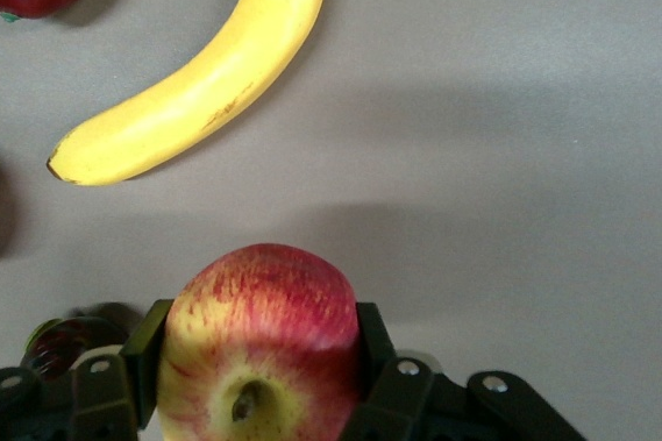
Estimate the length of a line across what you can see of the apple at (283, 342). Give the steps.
Actual span ≈ 5.7 cm
Opposite edges: (164, 342), (360, 342)
Span in pixels = 360 - 164 = 196 px
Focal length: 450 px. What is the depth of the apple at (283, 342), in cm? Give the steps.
Distance = focal length * actual span / span in pixels = 450 * 5.7 / 196 = 13.1 cm
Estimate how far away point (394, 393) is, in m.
0.101
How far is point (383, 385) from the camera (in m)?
0.107
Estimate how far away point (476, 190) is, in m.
0.249
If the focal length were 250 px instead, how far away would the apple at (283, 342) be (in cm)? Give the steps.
Distance = focal length * actual span / span in pixels = 250 * 5.7 / 196 = 7.3 cm
